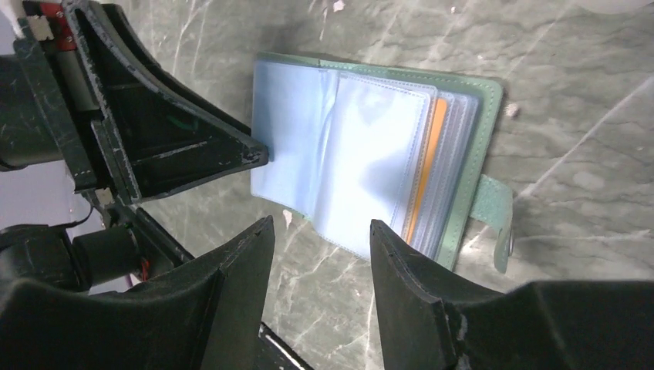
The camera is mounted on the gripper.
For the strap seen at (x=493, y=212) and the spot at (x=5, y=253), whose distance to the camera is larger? The spot at (x=5, y=253) is farther.
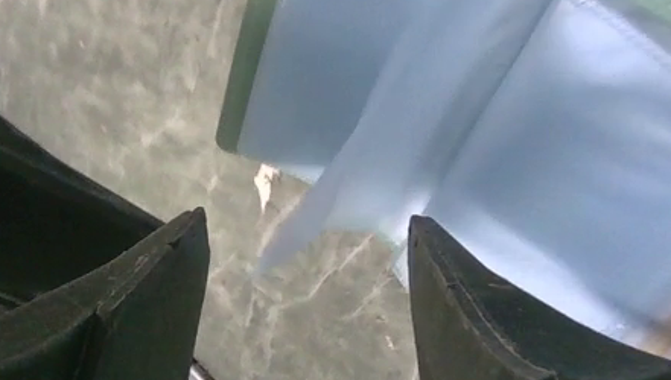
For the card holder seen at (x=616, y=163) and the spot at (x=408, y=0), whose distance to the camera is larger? The spot at (x=408, y=0) is farther.
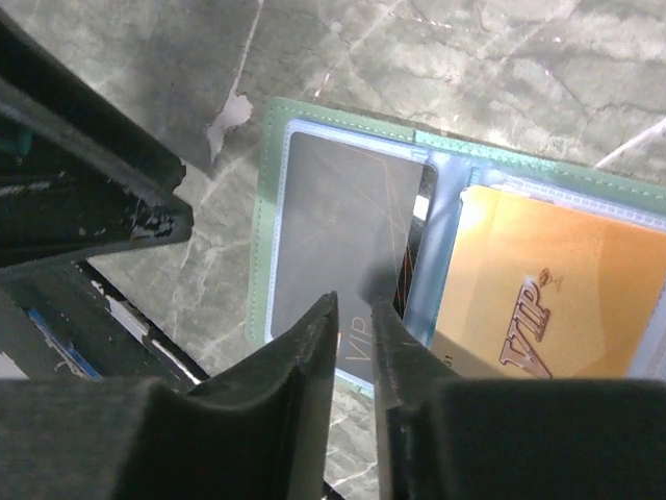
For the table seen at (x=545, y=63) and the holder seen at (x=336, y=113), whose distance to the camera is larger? The holder is farther.
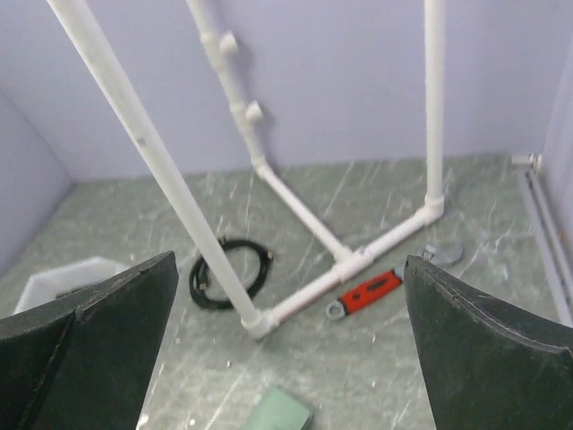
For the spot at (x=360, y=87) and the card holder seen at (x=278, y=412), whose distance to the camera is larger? The spot at (x=360, y=87) is farther.
